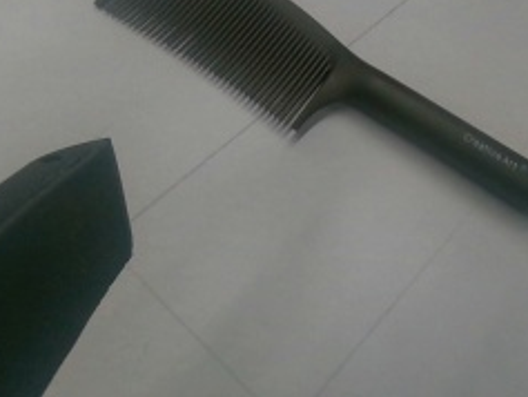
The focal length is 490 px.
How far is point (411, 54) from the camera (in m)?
0.23
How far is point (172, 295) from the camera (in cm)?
17.4
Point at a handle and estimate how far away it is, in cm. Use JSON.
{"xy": [509, 175], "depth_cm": 19.8}
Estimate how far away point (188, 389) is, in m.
0.16
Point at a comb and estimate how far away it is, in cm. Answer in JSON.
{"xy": [192, 3], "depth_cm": 21.3}
